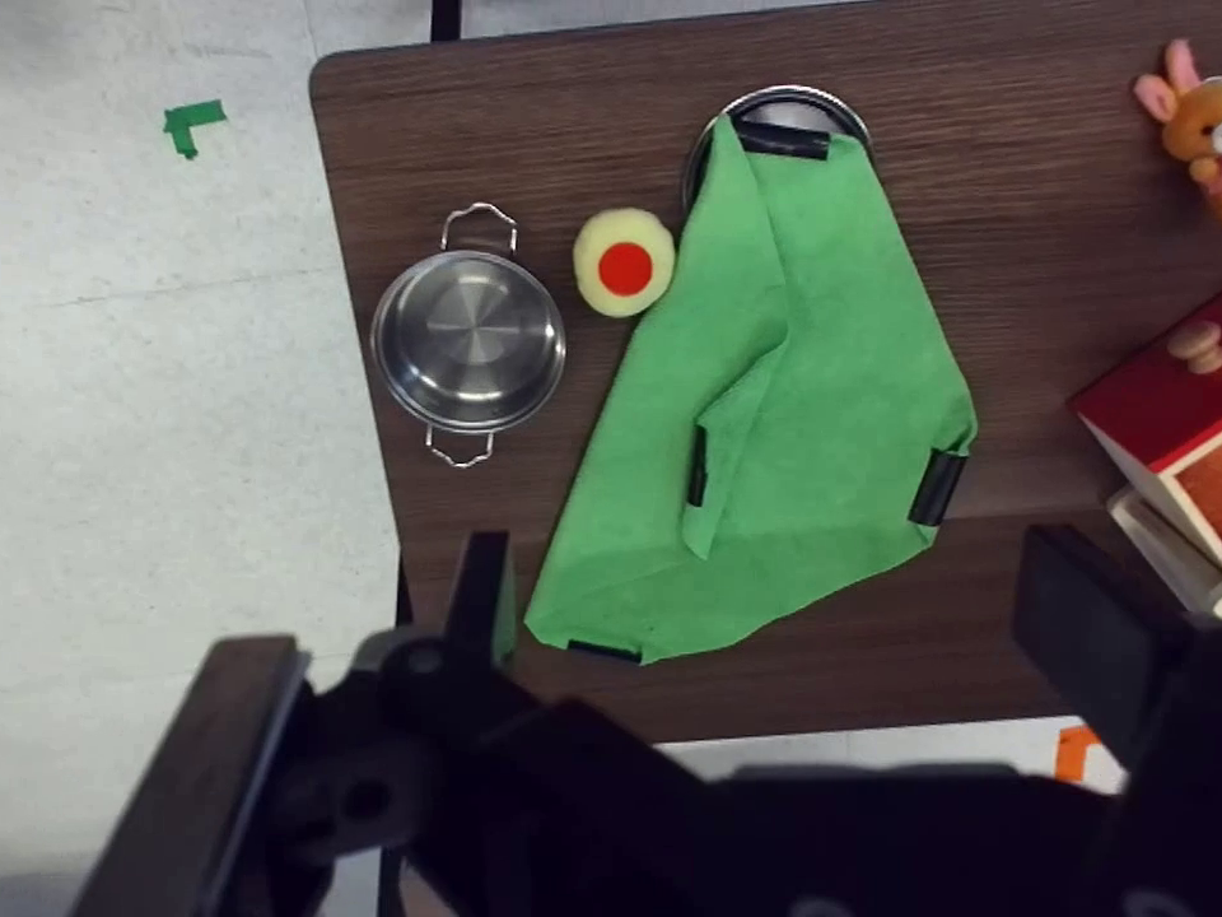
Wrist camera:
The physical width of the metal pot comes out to 10.1 centimetres.
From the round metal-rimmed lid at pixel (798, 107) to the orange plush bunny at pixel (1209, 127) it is 20.1 centimetres.
